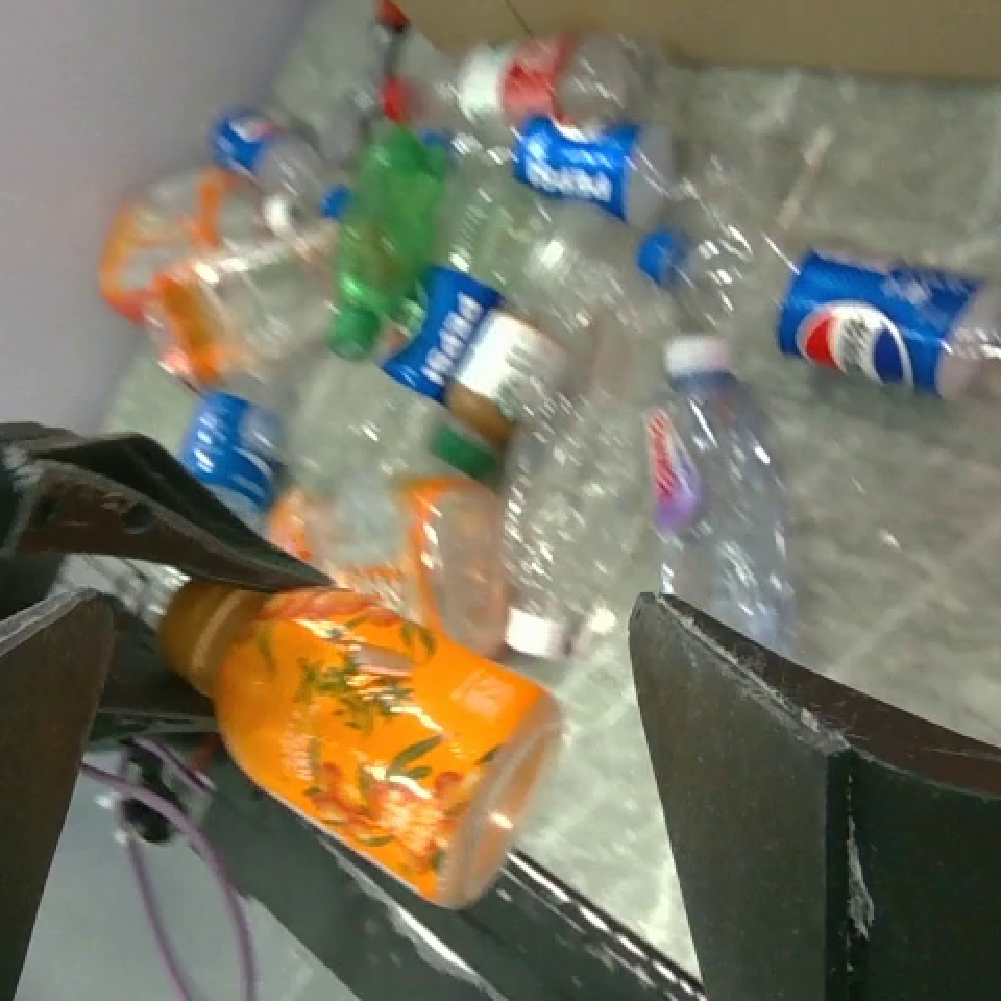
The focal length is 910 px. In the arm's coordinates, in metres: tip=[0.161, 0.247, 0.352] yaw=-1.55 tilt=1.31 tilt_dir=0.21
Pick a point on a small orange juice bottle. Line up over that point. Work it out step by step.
Small orange juice bottle: pixel (397, 735)
Where the gripper would land: (826, 764)
Offset right in the image ≈ -0.046 m
Offset up in the image ≈ -0.010 m (as if seen from straight overhead; perspective puts the point's pixel above the landing spot)
Image right, in the arm's axes = (cos(yaw), sin(yaw)) = (cos(-1.55), sin(-1.55)) = (0.021, -1.000)
Image up, in the arm's axes = (-sin(yaw), cos(yaw)) = (1.000, 0.021)
Move = offset right × image right + offset up × image up = -0.046 × (0.021, -1.000) + (-0.010) × (1.000, 0.021) = (-0.011, 0.046) m
New position = tip + move = (0.161, 0.247) + (-0.011, 0.046) = (0.150, 0.293) m
Distance to move = √((-0.011)² + 0.046²) = 0.047 m
Lined up before the move (within 0.02 m)? 0.047 ≥ 0.02, so no
